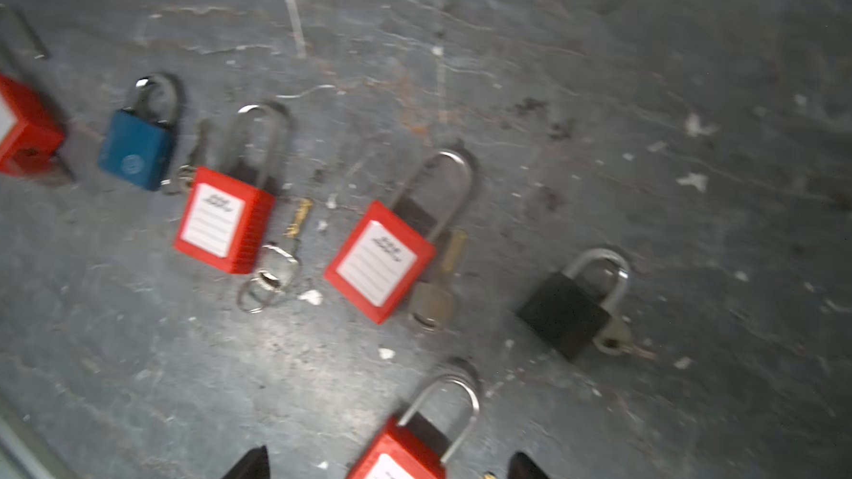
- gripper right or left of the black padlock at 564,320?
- left
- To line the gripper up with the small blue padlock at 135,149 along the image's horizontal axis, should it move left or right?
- left
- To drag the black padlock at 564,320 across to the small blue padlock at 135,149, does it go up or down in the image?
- up
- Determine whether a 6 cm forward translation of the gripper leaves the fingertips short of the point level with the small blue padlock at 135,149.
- yep
